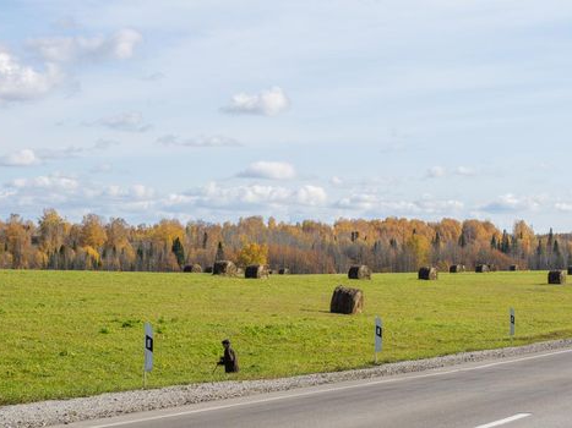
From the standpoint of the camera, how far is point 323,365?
2611cm

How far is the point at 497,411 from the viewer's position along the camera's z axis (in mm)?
15525

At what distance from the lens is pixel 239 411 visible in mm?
16042

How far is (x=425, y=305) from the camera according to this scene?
5388 cm

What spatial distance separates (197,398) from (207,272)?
60767 millimetres

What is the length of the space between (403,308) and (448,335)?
12.9 m

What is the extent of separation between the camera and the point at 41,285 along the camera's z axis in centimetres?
5103

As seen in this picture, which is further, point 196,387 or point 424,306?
point 424,306

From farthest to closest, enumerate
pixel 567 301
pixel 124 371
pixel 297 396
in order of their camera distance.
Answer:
pixel 567 301, pixel 124 371, pixel 297 396

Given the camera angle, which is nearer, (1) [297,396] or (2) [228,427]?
(2) [228,427]

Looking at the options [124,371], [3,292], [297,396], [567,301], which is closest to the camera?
[297,396]

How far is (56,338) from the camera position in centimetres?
3214

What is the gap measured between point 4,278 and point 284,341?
23.9m

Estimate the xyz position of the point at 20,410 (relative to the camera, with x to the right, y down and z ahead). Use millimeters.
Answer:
(-4193, 3106, 16211)

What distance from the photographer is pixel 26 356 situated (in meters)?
28.8

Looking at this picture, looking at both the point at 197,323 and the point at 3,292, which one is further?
the point at 3,292

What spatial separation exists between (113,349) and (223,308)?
14.6 metres

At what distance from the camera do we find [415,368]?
2417 centimetres

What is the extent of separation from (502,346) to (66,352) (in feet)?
43.0

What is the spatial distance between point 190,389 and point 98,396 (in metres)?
1.88

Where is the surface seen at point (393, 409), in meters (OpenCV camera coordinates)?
(1.71, 3.11, 16.01)

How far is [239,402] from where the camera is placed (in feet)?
57.1

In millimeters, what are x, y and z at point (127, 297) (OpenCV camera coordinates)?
(-7389, 3931, 47813)
